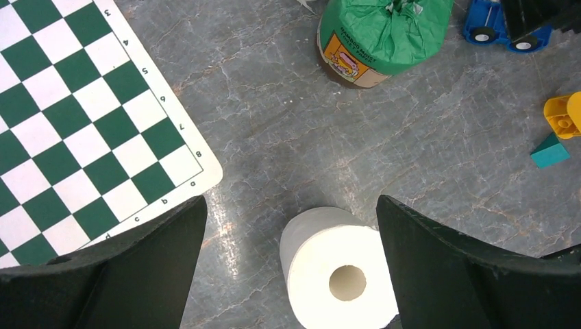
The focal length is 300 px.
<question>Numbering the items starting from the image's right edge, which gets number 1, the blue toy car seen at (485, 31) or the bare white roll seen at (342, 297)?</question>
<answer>the blue toy car</answer>
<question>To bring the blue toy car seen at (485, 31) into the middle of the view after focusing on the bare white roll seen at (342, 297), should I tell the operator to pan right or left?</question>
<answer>right</answer>
